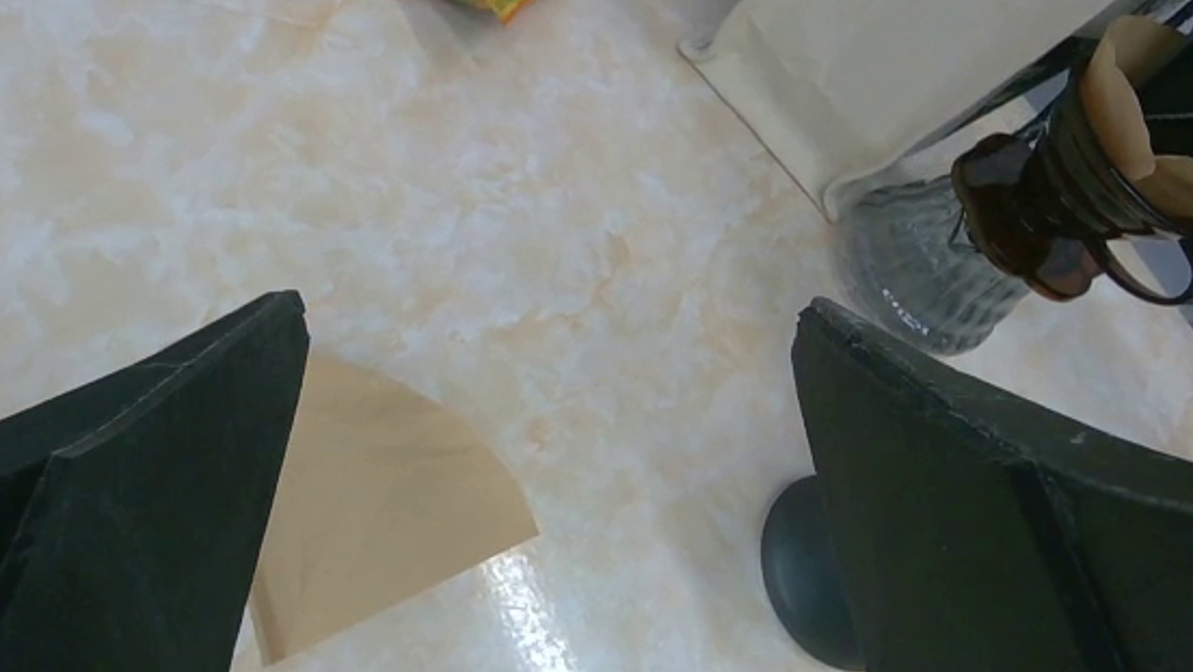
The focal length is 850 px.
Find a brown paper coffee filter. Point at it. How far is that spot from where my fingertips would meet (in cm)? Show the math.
Where the fingertips would meet: pixel (543, 320), depth ≈ 14.9 cm
Brown paper coffee filter: pixel (1111, 100), depth ≈ 35.8 cm
Forward = object depth − fingertip depth = 35.8 − 14.9 = 20.9 cm
Right of the fingertips ≈ 24.5 cm
Down from the fingertips ≈ -6.7 cm
Straight-line distance = √(forward² + right² + down²) = √(20.9² + 24.5² + (-6.7)²) = 32.9 cm
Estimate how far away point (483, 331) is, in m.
0.405
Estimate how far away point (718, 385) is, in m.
0.441
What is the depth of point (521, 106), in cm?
47.6
